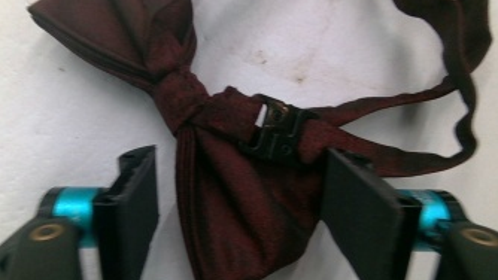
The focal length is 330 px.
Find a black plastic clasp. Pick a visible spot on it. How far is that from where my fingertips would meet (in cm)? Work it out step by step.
Where the fingertips would meet: at (236, 176), depth: about 11.4 cm
Black plastic clasp: at (273, 149), depth: about 10.0 cm
Ahead = object depth - fingertip depth = 10.0 - 11.4 = -1.4 cm
Right of the fingertips: about 1.0 cm
Down from the fingertips: about -0.9 cm
Distance = sqrt(ahead^2 + right^2 + down^2) = sqrt((-1.4)^2 + 1.0^2 + (-0.9)^2) = 1.9 cm
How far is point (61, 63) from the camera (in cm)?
12.4
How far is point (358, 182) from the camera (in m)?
0.075
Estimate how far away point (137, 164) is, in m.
0.085
